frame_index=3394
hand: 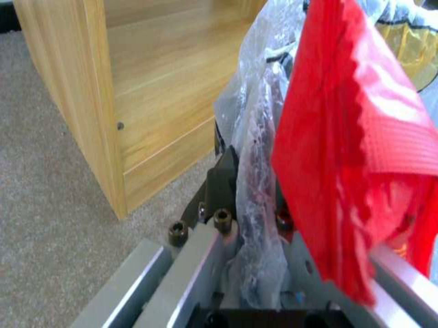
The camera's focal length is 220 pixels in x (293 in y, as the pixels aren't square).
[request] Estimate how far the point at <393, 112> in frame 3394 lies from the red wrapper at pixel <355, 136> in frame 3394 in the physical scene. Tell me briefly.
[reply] Just about 0.012 meters.
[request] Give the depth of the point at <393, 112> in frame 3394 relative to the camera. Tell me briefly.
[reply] I'd estimate 0.061 meters.
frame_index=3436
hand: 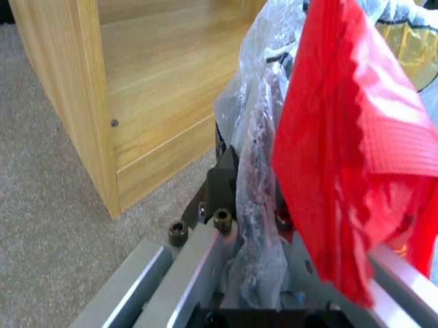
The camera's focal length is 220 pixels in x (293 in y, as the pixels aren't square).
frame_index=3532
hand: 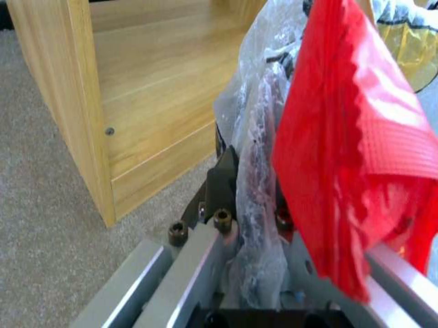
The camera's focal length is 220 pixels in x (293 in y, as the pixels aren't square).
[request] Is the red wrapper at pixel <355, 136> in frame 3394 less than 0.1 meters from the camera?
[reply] yes
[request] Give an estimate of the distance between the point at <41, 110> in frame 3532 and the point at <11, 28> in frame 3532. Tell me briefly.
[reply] Around 0.235 meters.
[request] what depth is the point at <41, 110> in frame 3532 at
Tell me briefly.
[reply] Close to 0.462 meters.
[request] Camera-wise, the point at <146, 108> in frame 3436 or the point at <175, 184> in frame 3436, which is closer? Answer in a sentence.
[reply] It looks like the point at <146, 108> in frame 3436 is nearer.
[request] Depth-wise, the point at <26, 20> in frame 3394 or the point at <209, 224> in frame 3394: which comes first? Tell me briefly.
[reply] That would be the point at <209, 224> in frame 3394.
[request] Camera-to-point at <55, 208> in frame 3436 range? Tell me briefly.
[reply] About 0.363 meters.
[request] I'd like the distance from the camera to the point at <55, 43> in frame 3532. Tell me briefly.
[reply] Its depth is about 0.240 meters.
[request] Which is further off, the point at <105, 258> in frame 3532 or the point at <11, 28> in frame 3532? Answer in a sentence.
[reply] The point at <11, 28> in frame 3532 is the more distant one.
